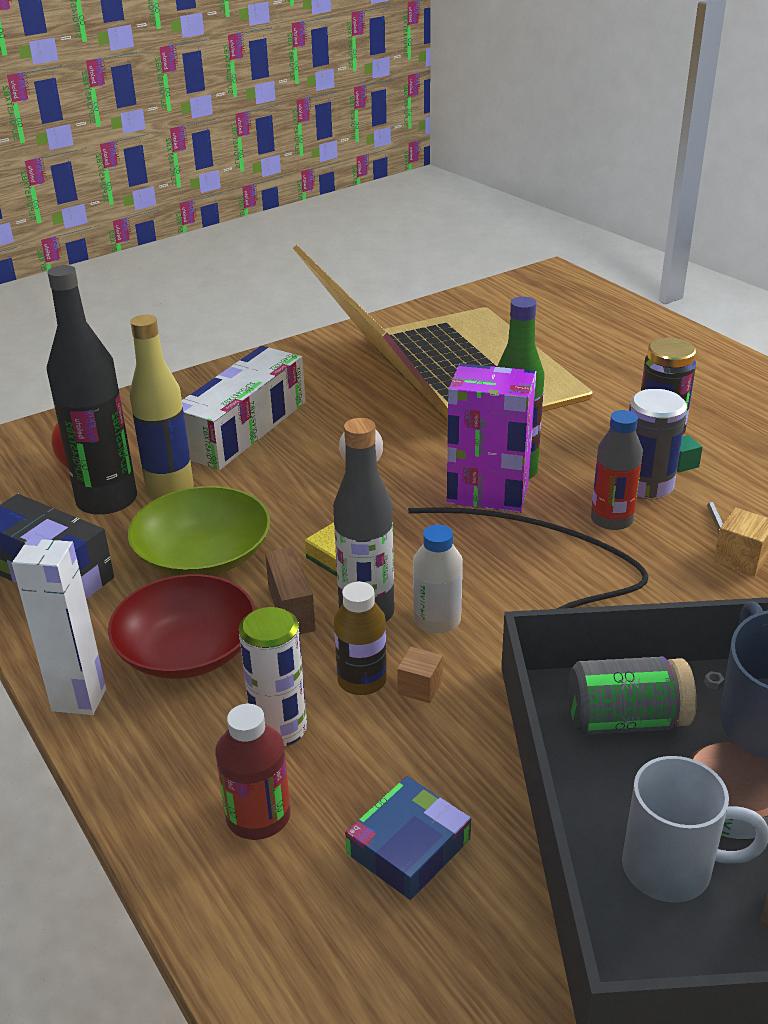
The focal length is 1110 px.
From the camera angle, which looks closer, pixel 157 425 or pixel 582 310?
pixel 157 425

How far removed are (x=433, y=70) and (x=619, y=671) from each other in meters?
4.095

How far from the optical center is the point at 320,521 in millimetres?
1338

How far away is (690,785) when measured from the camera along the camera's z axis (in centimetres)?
90.9

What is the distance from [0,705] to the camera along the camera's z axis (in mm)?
2191

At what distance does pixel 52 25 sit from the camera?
3.596 metres

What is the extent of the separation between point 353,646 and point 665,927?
370mm

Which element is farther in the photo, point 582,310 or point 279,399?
point 582,310

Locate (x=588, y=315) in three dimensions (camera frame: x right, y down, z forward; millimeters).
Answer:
(329, -316, 1788)

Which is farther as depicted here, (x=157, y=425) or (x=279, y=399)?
(x=279, y=399)

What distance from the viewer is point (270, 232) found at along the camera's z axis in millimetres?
4225

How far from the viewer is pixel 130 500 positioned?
1373 mm

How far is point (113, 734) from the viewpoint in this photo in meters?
1.060

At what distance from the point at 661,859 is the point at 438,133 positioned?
429.0 centimetres

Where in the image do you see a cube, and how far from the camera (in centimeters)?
(743, 542), 122.2 centimeters

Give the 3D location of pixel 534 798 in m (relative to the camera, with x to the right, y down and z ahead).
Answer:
(0.129, 0.246, 0.955)

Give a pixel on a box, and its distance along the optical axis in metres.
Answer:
[60,625], 1.016 metres

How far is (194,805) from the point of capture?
988mm

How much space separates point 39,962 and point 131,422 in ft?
2.849
